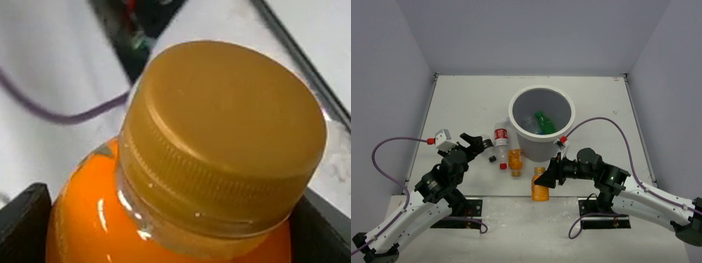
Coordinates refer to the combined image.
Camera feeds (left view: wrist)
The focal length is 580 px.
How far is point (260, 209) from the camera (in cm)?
9.8
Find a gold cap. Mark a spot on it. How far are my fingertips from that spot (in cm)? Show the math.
Where the fingertips would meet: at (170, 180), depth ≈ 14.9 cm
Gold cap: at (221, 134), depth ≈ 9.9 cm
Ahead = object depth - fingertip depth = 9.9 - 14.9 = -5.0 cm
Right of the fingertips ≈ 0.9 cm
Down from the fingertips ≈ -1.4 cm
Total distance = sqrt(ahead^2 + right^2 + down^2) = sqrt((-5.0)^2 + 0.9^2 + (-1.4)^2) = 5.3 cm
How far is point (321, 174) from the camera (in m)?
0.317
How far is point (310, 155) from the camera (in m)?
0.101
